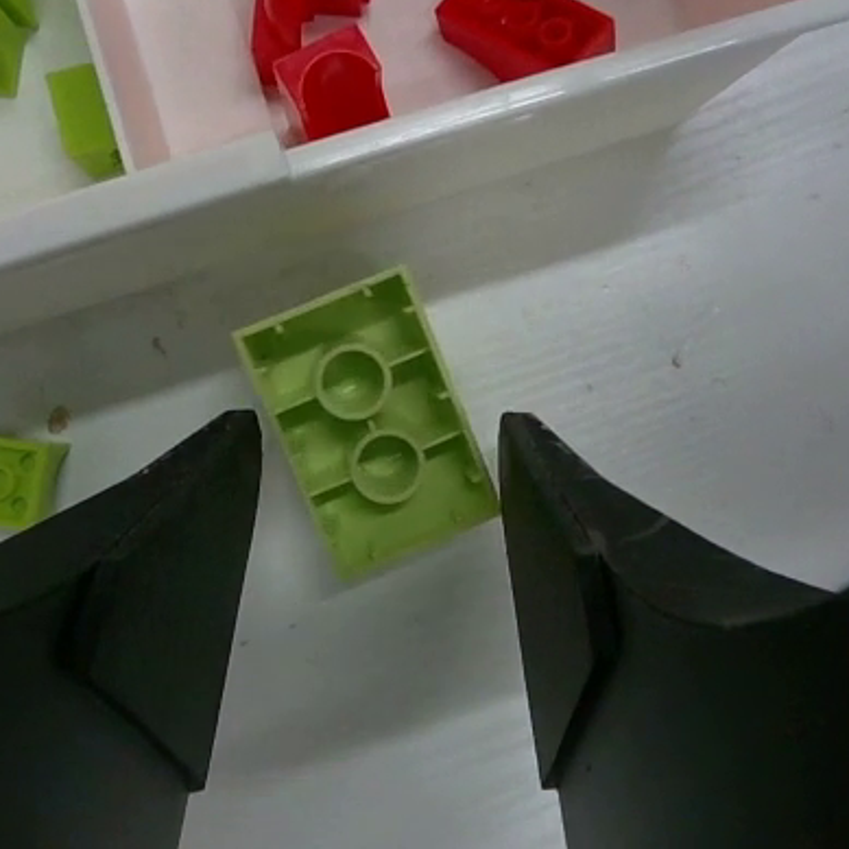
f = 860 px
To get the lime green brick @ (5,479) out of the picture by the longest sideways route, do I slide it right or left? -> right
If you reflected this image in a mirror held along its bottom edge, would the reflection show the green lego @ (348,374) to the right or left of the lime green brick @ (5,479)? -> right
